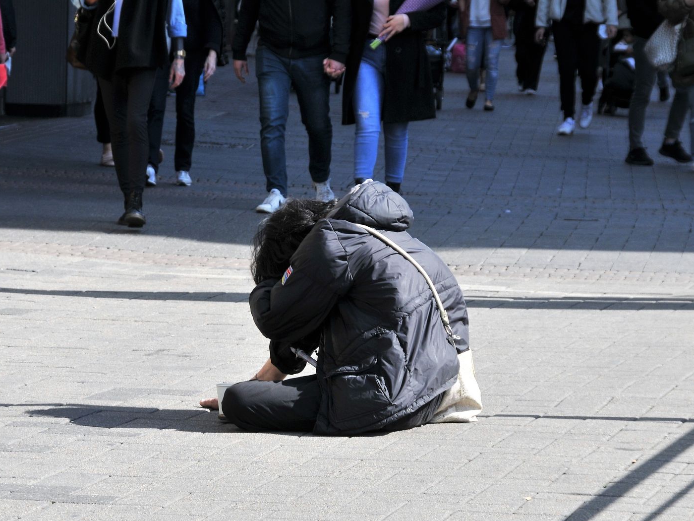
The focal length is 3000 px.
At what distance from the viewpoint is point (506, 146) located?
2976 centimetres

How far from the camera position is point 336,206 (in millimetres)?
10431

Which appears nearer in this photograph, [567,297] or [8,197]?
[567,297]

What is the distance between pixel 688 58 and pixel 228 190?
429 cm

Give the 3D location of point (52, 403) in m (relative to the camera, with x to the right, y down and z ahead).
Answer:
(-1.11, 0.54, 11.26)

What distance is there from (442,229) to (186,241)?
2162mm

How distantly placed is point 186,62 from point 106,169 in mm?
2001

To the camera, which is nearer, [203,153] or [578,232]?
[578,232]

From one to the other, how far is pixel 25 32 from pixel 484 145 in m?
5.10

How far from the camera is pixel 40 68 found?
31.2 m

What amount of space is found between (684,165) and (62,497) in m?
18.8

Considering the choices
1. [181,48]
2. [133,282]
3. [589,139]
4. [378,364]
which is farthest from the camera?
[589,139]

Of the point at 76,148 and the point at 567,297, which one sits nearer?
the point at 567,297

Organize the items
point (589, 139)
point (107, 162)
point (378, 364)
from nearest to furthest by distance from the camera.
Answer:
point (378, 364) → point (107, 162) → point (589, 139)

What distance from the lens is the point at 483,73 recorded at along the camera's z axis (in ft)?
156

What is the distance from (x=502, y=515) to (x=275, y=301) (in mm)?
1733

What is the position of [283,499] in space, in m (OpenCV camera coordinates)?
(-0.19, 0.71, 8.94)

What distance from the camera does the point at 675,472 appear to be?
9.68m

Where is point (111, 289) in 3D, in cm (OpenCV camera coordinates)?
(-127, 15, 1615)

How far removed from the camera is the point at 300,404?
10.5 meters

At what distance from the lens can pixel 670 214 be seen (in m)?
22.2

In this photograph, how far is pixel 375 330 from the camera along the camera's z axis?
10156 mm

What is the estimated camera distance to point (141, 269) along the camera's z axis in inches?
685
